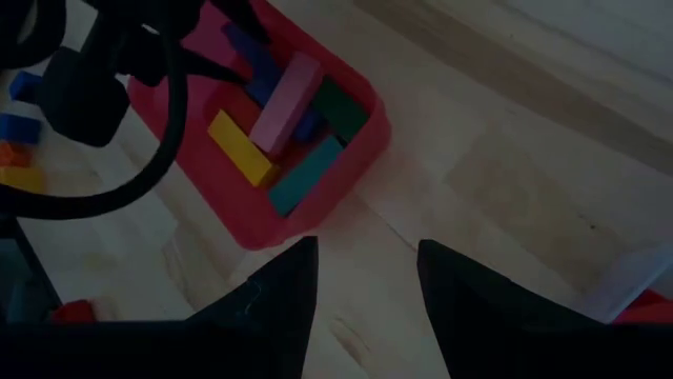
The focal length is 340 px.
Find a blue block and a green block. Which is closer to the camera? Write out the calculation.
Blue block: pixel (19, 127), depth ~ 42.1 cm
Green block: pixel (288, 193), depth ~ 26.0 cm
Depths: 26.0 < 42.1
Closer: green block
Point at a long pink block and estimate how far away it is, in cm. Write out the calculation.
Location: (286, 106)
Edges: (262, 148), (313, 59)
Apparent size = sqrt((313 - 262)**2 + (148 - 59)**2) = 103 px
True size ~ 7.4 cm
Depth = focal length * true size / apparent size = 340 * 7.4 / 103 = 24.4 cm
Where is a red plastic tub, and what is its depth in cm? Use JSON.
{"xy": [260, 230], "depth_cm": 24.9}
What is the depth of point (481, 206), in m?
0.221
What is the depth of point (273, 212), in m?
0.268
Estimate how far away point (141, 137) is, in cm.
35.8
